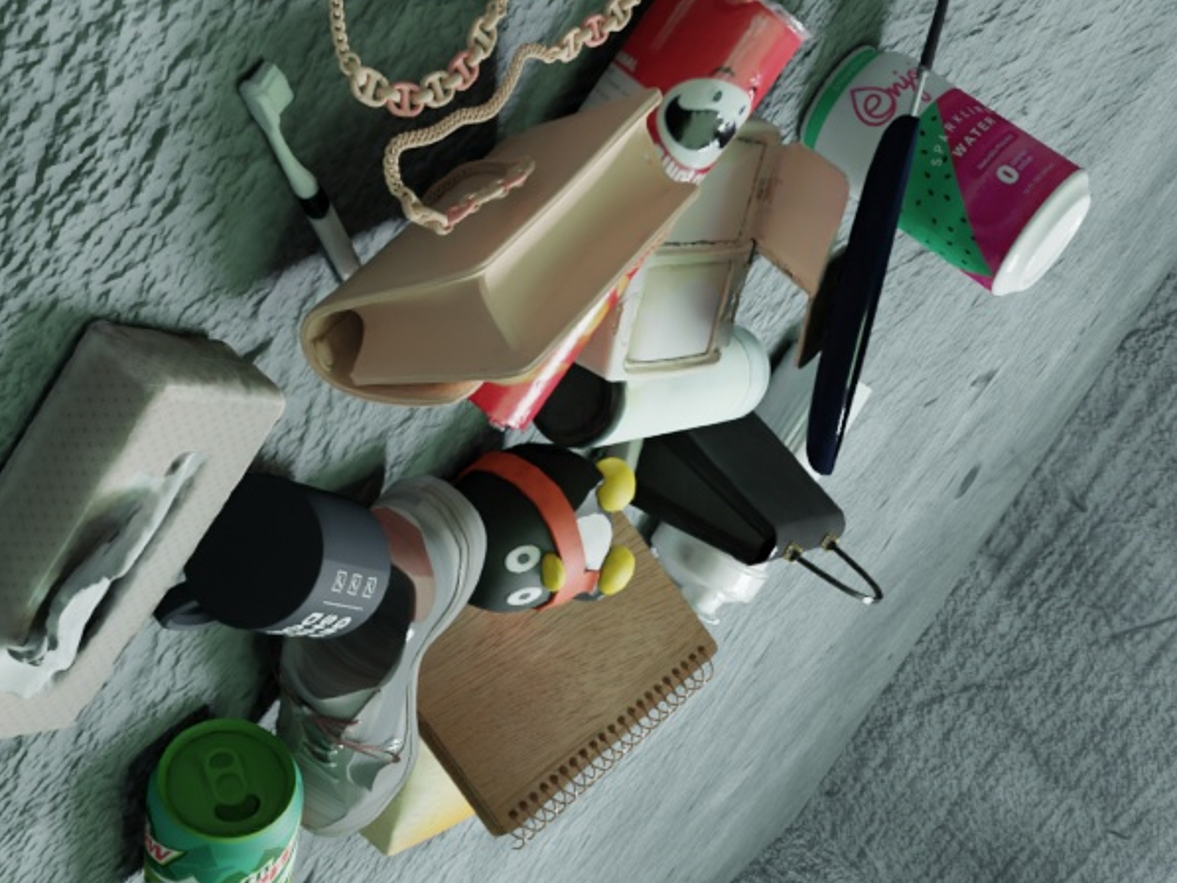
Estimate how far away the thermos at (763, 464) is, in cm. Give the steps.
Edge pixels: (793, 342), (869, 604)
Actual span across the line of sight ≈ 21.5 cm
Apparent span = √((869 - 793)² + (604 - 342)²) = 273 px
Focal length ≈ 1810 px
Distance = focal length × actual span / apparent span = 1810 × 21.5 / 273 = 142.5 cm
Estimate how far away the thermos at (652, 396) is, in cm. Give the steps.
Edge pixels: (534, 423), (770, 363)
Actual span across the line of sight ≈ 14.8 cm
Apparent span = √((770 - 534)² + (423 - 363)²) = 244 px
Distance = focal length × actual span / apparent span = 1810 × 14.8 / 244 = 109.8 cm
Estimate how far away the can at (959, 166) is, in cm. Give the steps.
Edge pixels: (820, 85), (1064, 250)
Actual span across the line of sight ≈ 18.0 cm
Apparent span = √((1064 - 820)² + (250 - 85)²) = 295 px
Distance = focal length × actual span / apparent span = 1810 × 18.0 / 295 = 110.4 cm
